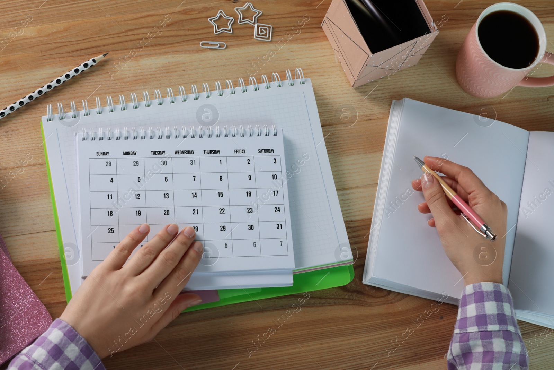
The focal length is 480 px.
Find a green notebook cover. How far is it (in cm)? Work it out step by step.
Pixel: (229, 294)
Opposite edges: (56, 230), (350, 281)
Size in the image = sqrt((350 - 56)^2 + (281 - 230)^2) = 298 px
Physical size: about 31.9 cm
Depth = focal length * physical size / size in the image = 480 * 31.9 / 298 = 51.4 cm
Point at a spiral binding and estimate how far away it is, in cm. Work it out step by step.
Pixel: (183, 95)
Opposite edges: (48, 114), (303, 77)
Size in the image = sqrt((303 - 48)^2 + (114 - 77)^2) = 258 px
Physical size: about 28.8 cm
Depth = focal length * physical size / size in the image = 480 * 28.8 / 258 = 53.6 cm
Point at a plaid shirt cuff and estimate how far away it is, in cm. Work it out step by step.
Pixel: (486, 309)
Opposite edges: (457, 311), (513, 308)
Size in the image = sqrt((513 - 457)^2 + (311 - 308)^2) = 56 px
Physical size: about 5.7 cm
Depth = focal length * physical size / size in the image = 480 * 5.7 / 56 = 48.9 cm
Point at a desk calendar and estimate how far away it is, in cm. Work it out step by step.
Pixel: (190, 197)
Opposite edges: (79, 172), (288, 220)
Size in the image = sqrt((288 - 79)^2 + (220 - 172)^2) = 214 px
Physical size: about 22.3 cm
Depth = focal length * physical size / size in the image = 480 * 22.3 / 214 = 50.0 cm
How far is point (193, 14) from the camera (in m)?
0.558
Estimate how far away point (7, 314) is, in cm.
48.1
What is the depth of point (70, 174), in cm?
51.1
